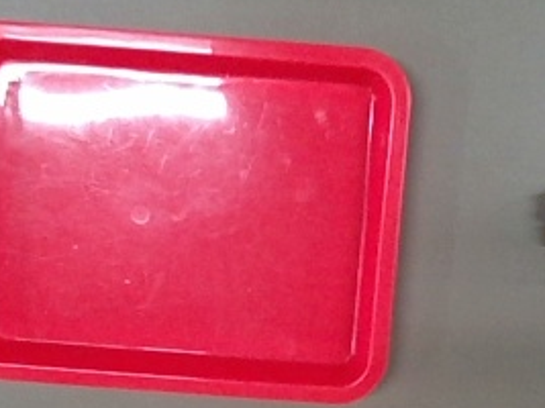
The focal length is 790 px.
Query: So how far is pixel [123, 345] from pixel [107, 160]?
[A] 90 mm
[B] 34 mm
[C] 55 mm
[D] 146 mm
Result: D
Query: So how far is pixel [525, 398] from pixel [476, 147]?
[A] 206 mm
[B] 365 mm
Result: A
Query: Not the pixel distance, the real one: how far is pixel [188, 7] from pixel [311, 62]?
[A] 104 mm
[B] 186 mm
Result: A
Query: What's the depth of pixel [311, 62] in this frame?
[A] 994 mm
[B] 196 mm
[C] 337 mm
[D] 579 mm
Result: D
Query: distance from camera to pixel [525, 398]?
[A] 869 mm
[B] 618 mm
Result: B
